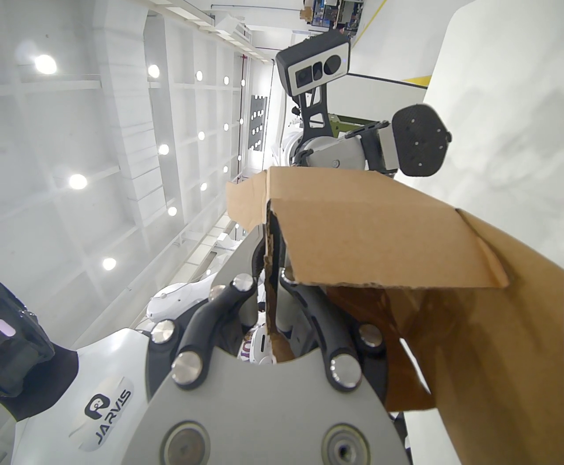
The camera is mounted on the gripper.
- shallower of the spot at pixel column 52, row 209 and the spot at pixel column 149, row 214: The spot at pixel column 52, row 209
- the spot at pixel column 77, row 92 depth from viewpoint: 3.0 m
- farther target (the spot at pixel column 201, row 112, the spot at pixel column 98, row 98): The spot at pixel column 201, row 112
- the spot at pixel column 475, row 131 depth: 0.3 m
